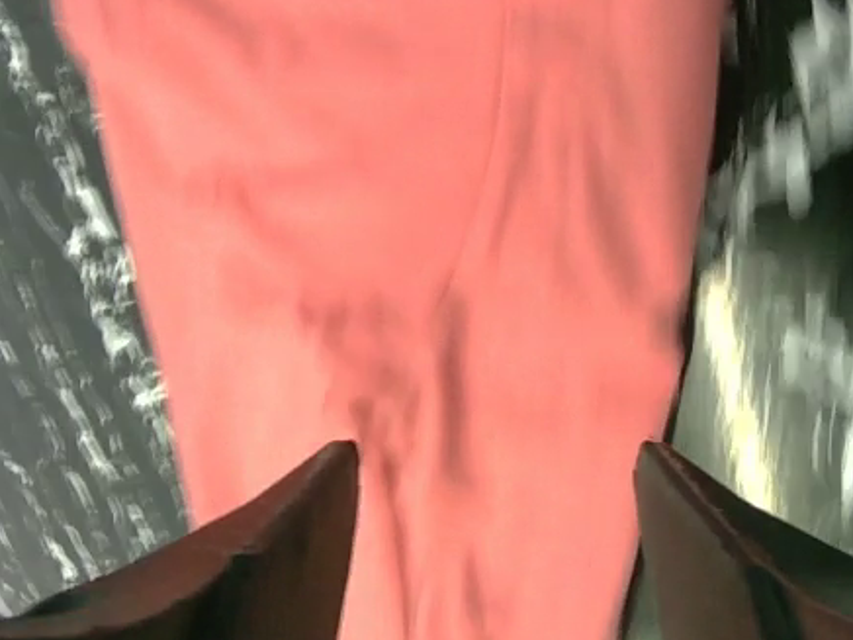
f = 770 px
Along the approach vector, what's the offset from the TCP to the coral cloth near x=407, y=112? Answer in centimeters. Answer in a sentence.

For the fingertips to be even with the coral cloth near x=407, y=112, the arm must advance 10.8 cm.

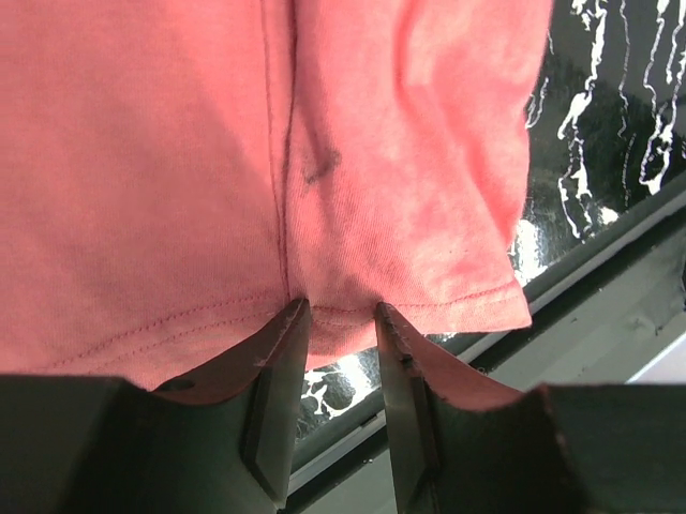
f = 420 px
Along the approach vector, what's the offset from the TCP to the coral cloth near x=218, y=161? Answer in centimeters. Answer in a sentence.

For the fingertips to be even with the coral cloth near x=218, y=161, the arm must advance 1.7 cm.

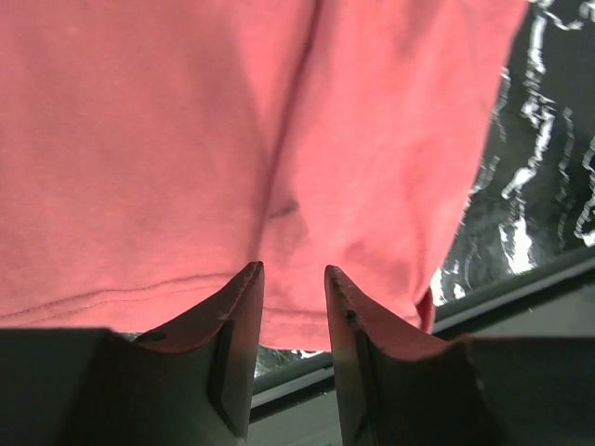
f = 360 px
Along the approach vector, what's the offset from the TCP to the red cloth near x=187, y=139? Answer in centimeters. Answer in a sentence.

For the fingertips to be even with the red cloth near x=187, y=139, the arm must advance 4.6 cm.

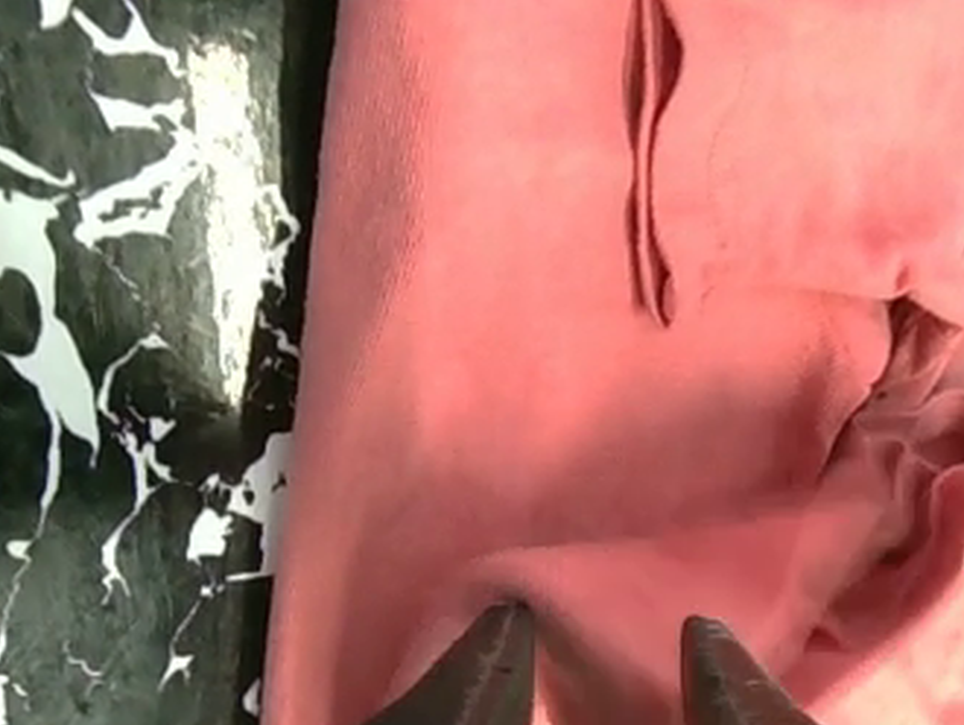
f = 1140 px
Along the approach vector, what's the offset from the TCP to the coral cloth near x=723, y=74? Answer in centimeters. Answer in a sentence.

For the fingertips to be even with the coral cloth near x=723, y=74, the arm must advance 9.3 cm.

